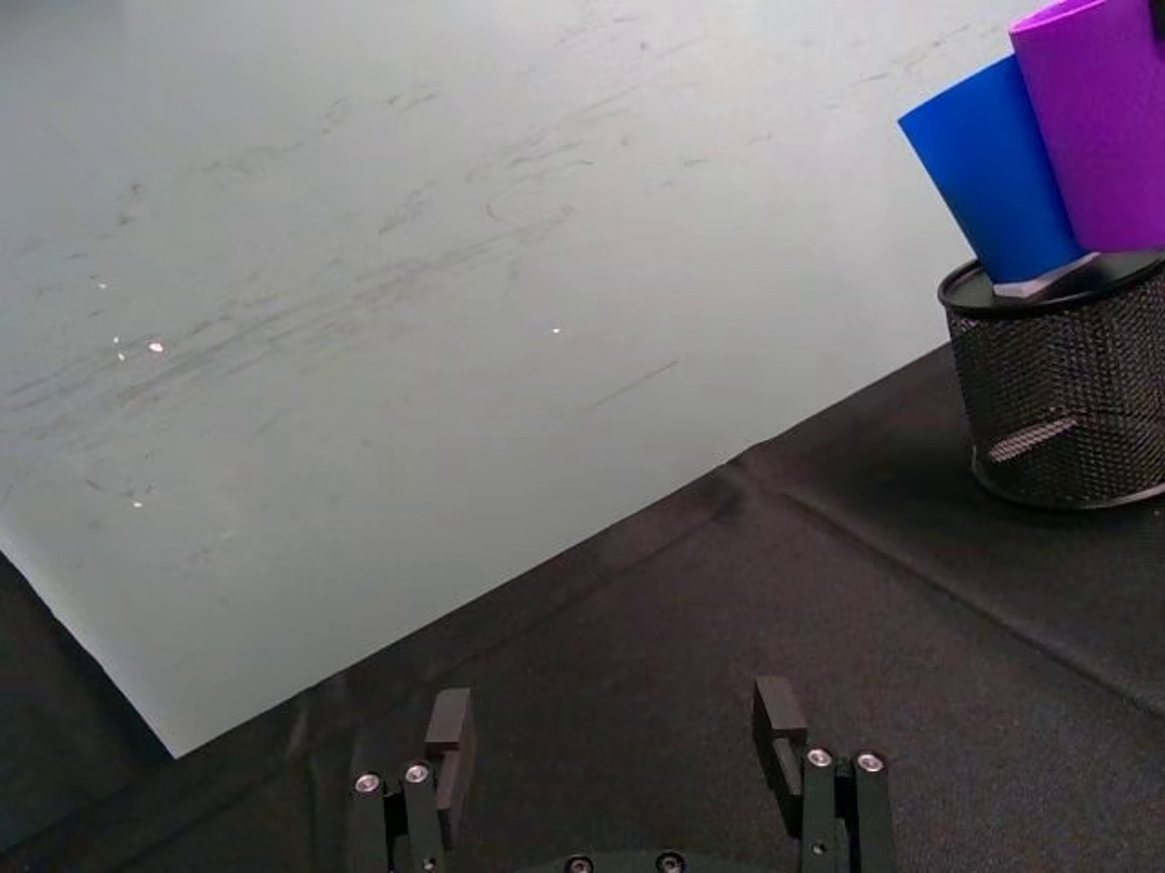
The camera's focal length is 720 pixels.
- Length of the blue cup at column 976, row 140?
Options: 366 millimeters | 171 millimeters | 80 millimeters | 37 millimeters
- 80 millimeters
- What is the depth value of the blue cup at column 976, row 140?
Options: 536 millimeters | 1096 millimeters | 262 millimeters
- 262 millimeters
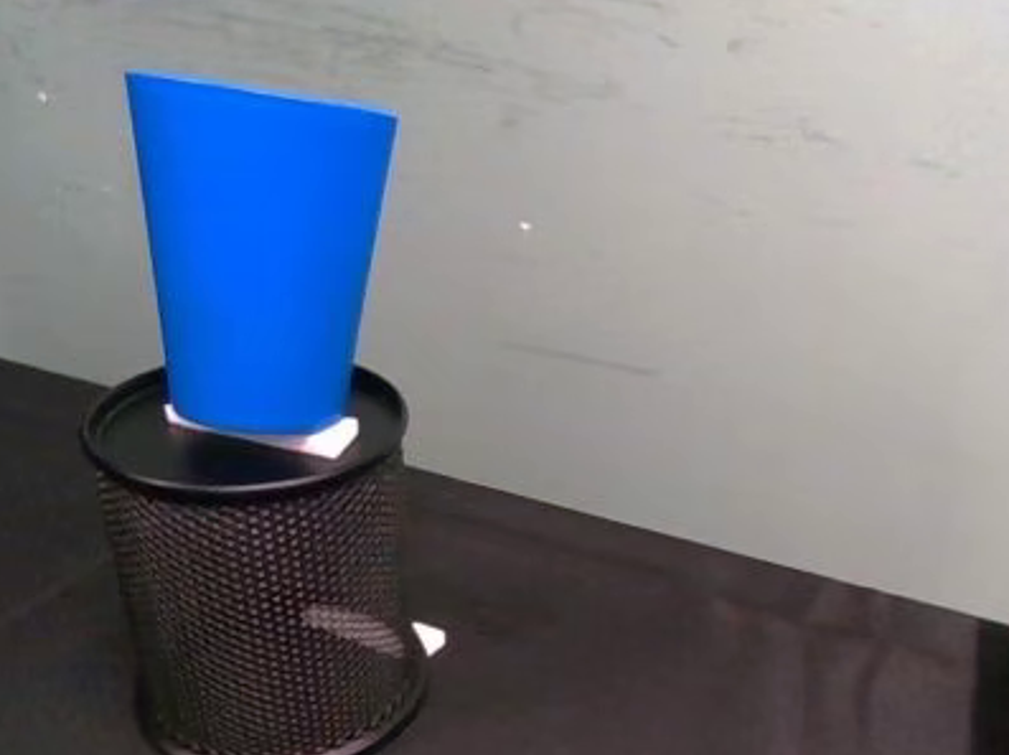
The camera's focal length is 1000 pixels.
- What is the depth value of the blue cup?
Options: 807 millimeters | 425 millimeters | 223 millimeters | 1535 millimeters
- 223 millimeters
